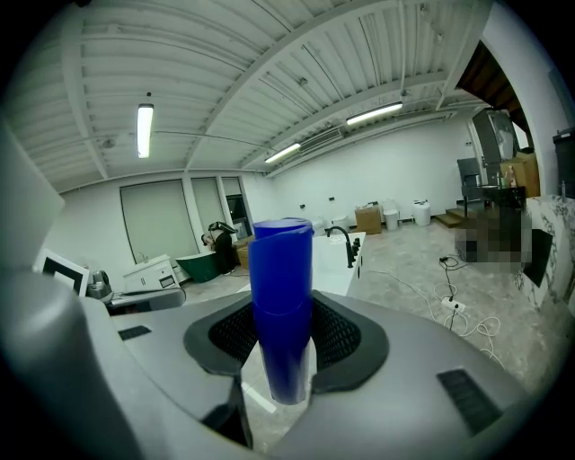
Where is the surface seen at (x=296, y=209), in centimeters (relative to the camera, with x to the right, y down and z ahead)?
(31.8, -71.4, 501.8)

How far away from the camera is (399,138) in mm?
2540

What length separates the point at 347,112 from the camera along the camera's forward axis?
7.698 ft

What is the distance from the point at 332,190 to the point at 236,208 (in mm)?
3140

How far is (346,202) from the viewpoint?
12.730 feet

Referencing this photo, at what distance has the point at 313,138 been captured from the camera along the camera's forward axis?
316.8 centimetres

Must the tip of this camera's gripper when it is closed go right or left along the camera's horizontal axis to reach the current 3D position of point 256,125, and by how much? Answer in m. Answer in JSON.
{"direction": "left", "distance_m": 0.637}

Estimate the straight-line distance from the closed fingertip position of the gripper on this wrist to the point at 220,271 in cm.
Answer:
330.0

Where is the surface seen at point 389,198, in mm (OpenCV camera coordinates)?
(2730, -832, 3124)

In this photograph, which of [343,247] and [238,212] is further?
[238,212]

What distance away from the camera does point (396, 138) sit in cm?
258.5

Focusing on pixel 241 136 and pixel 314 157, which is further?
pixel 314 157

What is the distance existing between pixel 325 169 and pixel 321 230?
1.952 m

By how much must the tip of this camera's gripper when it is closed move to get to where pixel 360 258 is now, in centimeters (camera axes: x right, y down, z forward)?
(63.1, 20.2, 97.0)

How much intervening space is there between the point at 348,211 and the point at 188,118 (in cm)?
434.8

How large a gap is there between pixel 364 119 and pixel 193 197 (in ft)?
16.049

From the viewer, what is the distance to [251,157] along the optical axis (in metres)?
3.597

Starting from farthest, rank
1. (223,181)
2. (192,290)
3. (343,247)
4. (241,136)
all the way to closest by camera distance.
(223,181), (241,136), (192,290), (343,247)

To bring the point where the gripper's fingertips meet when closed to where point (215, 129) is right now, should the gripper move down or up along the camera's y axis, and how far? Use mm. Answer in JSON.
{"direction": "up", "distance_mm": 1898}

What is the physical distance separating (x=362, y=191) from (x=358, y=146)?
130.0cm

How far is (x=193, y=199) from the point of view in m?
3.089

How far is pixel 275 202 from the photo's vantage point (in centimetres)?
533.6

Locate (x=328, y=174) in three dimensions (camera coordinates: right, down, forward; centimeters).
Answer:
(125.6, -170.5, 400.4)

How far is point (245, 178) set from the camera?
4429mm

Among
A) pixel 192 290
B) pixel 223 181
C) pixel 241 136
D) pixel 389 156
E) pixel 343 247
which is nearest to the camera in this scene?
pixel 343 247

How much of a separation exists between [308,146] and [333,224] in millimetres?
2285
